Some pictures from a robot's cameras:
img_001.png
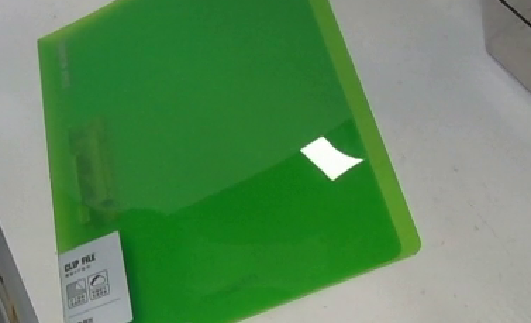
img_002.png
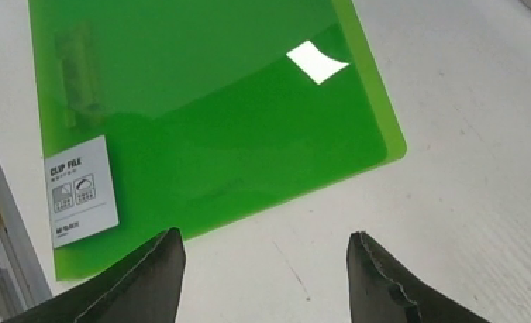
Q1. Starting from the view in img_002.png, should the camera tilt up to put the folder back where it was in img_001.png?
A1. Yes.

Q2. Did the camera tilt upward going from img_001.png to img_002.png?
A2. No.

